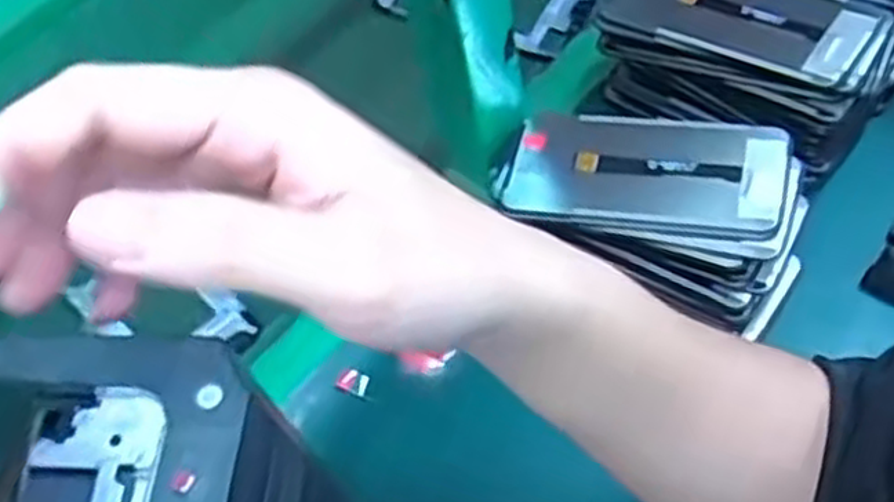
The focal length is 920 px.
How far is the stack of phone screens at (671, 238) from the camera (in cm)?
53.9
